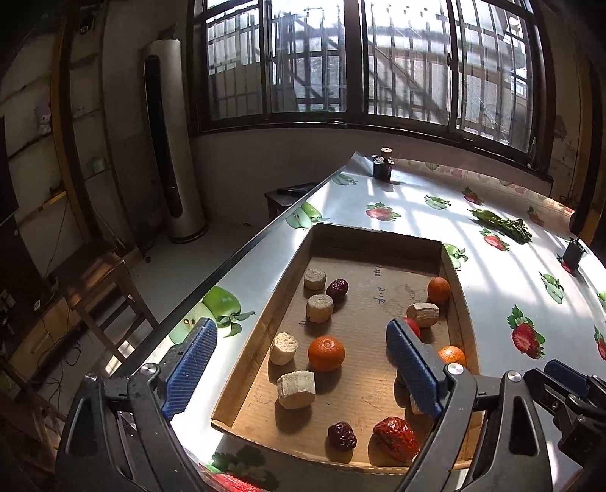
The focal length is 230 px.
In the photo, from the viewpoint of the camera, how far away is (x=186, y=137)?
4.922ft

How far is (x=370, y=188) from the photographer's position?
0.59m

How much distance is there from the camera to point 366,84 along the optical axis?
1122mm

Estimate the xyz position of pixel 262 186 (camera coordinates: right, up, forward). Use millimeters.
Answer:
(-294, 509, 1666)

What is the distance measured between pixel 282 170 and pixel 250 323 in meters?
1.44

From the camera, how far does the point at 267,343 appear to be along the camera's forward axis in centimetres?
21.9

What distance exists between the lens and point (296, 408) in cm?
16.4

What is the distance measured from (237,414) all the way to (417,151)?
1.38 m

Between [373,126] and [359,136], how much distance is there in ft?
0.36

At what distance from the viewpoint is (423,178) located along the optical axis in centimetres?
64.5

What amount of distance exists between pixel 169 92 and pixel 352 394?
75.15 inches

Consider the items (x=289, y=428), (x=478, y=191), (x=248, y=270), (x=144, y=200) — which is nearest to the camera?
(x=289, y=428)

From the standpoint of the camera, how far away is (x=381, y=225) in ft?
1.38

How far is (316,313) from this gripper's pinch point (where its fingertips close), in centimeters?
11.0

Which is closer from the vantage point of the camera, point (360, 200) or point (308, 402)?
point (308, 402)

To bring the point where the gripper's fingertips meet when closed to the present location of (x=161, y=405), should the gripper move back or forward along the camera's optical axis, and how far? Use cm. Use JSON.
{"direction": "back", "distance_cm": 7.8}

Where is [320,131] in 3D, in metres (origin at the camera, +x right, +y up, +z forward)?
(0.116, 0.751, 1.270)

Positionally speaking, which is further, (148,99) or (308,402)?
(148,99)

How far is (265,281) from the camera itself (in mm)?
295

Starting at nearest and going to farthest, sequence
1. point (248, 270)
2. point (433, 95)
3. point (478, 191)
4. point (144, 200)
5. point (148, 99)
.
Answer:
point (248, 270) < point (478, 191) < point (433, 95) < point (148, 99) < point (144, 200)

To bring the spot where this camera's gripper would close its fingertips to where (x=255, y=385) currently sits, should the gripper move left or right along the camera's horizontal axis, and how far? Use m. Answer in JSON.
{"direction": "left", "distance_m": 0.042}

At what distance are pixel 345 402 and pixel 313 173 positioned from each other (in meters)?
1.44

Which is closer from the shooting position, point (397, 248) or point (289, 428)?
point (289, 428)

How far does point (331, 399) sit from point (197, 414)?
120mm

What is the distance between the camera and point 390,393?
0.559 feet

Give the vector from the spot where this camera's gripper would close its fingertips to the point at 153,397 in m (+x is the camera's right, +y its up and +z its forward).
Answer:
(-0.047, -0.010, -0.079)

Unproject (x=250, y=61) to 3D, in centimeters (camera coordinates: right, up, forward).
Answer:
(-37.9, 143.3, 124.3)
